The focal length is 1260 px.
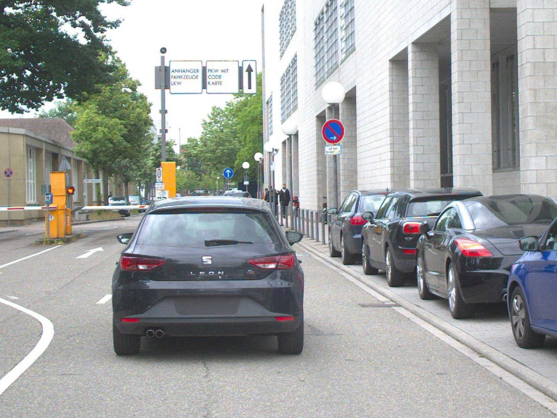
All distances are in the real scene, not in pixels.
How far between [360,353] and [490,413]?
11.1ft

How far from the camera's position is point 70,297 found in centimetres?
1800

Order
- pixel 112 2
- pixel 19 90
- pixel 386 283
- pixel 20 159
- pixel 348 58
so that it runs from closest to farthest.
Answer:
1. pixel 386 283
2. pixel 112 2
3. pixel 348 58
4. pixel 19 90
5. pixel 20 159

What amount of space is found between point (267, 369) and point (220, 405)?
1.80 meters

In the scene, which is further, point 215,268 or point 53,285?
point 53,285

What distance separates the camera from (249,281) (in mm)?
10593

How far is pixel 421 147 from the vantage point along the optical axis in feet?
111

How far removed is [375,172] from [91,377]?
2941 centimetres

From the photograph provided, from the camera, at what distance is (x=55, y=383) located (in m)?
9.96

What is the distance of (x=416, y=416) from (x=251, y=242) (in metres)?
2.55

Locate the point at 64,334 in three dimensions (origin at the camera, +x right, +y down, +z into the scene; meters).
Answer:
(-2.25, 1.31, 13.29)

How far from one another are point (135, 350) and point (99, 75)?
1592 inches

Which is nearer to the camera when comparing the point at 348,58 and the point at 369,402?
the point at 369,402

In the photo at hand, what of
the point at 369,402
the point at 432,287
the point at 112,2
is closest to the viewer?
the point at 369,402

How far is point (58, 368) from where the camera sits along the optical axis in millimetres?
10813

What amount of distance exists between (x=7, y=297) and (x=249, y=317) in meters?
8.38

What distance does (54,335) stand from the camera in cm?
1318

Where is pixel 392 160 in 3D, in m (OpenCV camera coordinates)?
(3.20, -1.36, 35.45)

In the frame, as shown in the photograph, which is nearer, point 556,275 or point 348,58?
point 556,275

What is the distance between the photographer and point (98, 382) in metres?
10.0

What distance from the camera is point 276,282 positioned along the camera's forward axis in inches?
417

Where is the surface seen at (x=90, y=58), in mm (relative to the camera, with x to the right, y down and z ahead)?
(-7396, -5872, 49643)

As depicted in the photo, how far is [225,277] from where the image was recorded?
10572 mm
